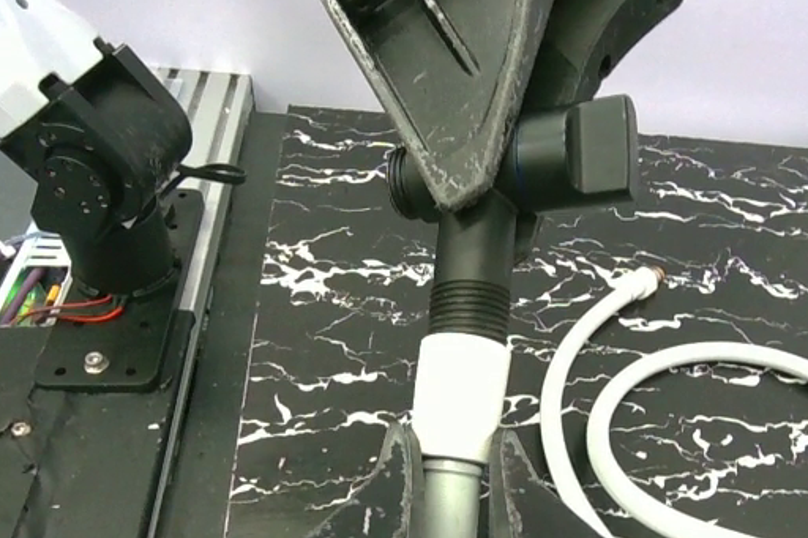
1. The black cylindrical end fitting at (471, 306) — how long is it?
About 18 mm.
